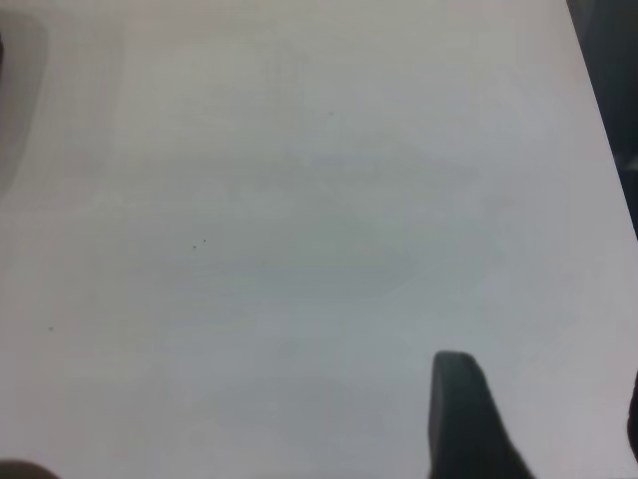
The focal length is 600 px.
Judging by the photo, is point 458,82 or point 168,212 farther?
point 458,82

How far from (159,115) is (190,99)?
3.0 cm

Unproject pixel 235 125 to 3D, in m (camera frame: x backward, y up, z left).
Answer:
(-0.506, 0.100, 0.065)

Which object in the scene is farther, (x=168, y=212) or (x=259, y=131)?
(x=259, y=131)

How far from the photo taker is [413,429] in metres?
0.408

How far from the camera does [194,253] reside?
0.453m

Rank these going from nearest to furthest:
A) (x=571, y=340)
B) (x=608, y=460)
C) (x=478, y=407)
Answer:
(x=478, y=407)
(x=608, y=460)
(x=571, y=340)

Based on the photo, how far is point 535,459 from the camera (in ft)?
1.331

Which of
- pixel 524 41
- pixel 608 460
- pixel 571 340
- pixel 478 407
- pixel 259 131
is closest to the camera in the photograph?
pixel 478 407

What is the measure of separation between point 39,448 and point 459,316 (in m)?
0.296

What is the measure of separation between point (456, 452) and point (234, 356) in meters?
0.345

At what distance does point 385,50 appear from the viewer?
55.1 cm

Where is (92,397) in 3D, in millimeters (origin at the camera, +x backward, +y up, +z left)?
(-404, -101, 146)

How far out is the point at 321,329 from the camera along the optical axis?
434mm

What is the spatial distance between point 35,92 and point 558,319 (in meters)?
0.452

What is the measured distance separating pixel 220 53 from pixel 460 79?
0.699 feet

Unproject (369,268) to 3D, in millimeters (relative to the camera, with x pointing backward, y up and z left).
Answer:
(-457, -18, -42)

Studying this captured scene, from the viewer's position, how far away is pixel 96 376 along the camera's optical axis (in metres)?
0.410

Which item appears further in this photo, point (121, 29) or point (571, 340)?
point (121, 29)

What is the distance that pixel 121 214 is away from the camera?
1.519 feet

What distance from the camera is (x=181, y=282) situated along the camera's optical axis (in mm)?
442

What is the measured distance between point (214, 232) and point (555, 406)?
27.4cm

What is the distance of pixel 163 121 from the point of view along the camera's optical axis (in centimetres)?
50.2
